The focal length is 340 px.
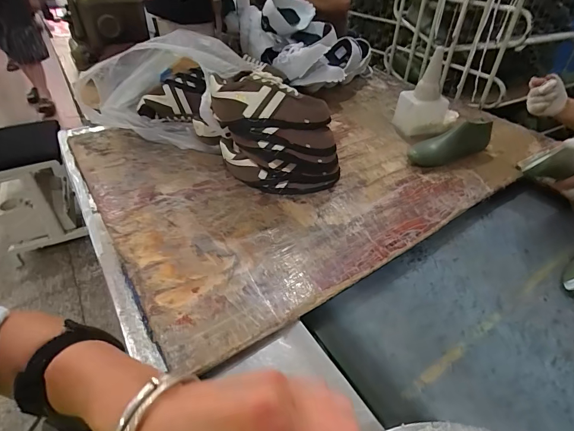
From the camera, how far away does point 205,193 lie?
0.773 meters

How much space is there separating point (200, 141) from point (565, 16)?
1806 mm

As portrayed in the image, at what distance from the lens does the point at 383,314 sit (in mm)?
588

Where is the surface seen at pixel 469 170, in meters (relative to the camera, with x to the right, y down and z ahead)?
(0.463, -0.114, 0.859)

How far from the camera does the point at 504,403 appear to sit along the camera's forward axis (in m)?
0.482

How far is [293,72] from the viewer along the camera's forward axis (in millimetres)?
1126

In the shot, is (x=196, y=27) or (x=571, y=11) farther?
(x=571, y=11)

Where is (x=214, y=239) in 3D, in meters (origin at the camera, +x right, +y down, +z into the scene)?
(-0.140, 0.046, 0.663)

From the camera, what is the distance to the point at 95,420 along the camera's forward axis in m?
0.194

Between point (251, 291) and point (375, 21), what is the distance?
89.96 inches

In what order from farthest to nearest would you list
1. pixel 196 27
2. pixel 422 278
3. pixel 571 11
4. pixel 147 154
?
pixel 571 11, pixel 196 27, pixel 147 154, pixel 422 278

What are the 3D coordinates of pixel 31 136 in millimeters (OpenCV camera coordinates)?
(-1099, -339, 1472)

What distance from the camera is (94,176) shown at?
83.2 centimetres

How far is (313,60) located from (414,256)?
713 mm

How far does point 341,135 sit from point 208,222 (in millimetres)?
499

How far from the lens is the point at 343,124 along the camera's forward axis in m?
1.051

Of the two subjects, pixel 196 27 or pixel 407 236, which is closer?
pixel 407 236

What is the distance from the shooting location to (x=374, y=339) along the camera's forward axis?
555 millimetres

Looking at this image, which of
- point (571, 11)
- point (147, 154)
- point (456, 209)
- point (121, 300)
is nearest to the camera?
point (121, 300)

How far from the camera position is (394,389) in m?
0.492

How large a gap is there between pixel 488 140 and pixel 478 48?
47.7 centimetres

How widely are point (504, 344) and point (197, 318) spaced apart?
491mm

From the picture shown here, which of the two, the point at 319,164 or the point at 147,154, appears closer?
the point at 319,164
